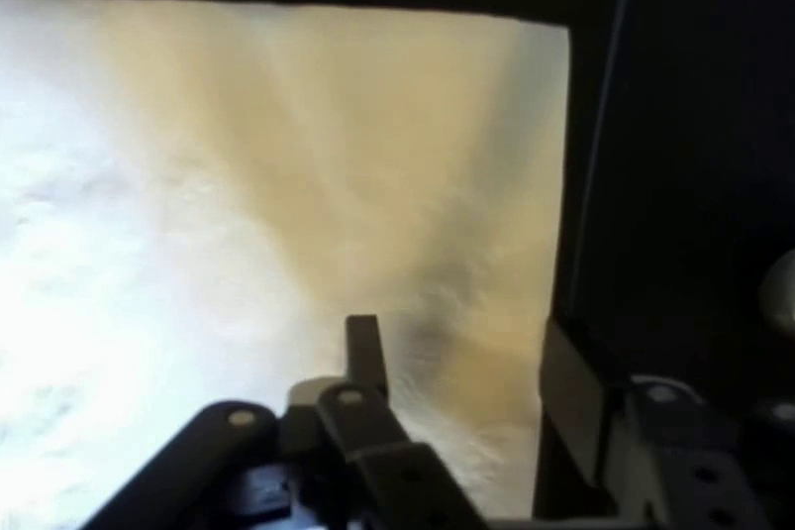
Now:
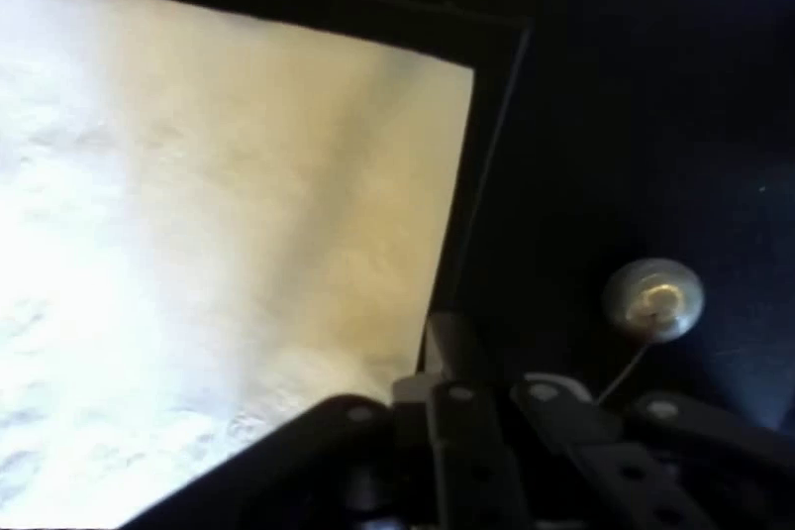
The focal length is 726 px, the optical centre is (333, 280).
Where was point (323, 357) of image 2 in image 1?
[416, 422]
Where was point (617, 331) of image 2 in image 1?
[786, 337]
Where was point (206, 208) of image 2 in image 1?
[247, 252]
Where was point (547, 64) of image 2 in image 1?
[653, 18]
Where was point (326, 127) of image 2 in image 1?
[385, 129]
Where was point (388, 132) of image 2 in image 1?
[466, 123]
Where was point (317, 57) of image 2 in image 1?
[362, 42]
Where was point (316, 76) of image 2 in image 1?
[364, 66]
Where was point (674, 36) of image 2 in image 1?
out of view
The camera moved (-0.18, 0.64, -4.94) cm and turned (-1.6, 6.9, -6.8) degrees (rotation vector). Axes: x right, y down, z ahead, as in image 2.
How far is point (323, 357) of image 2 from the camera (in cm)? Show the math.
Match in image 1: (416, 422)
Lens distortion: small
With the camera's turn undone = (416, 422) rotated by (1.6, -6.9, 6.8) degrees = (312, 404)
Disparity in y = 404 - 357 = 47 px
Pixels from centre = 404 - 280 = 124 px
Depth = (focal length * move down - pixels from centre * move ahead) / disparity = (726 * 0.64 - 124 * (-4.94)) / 47 = (464.64 - (-612.56)) / 47 = 1077.2 / 47 = 22.9 cm
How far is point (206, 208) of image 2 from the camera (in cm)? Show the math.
Match in image 1: (247, 252)
Lens distortion: small
With the camera's turn undone = (247, 252) rotated by (1.6, -6.9, 6.8) degrees = (162, 215)
Disparity in x = 162 - 206 = -44 px
Pixels from centre = 162 - 333 = -171 px
Depth = (focal length * move right - pixels from centre * move ahead) / disparity = (726 * (-0.18) - (-171) * (-4.94)) / (-44) = (-130.68 - 844.74) / (-44) = -975.42 / (-44) = 22.2 cm
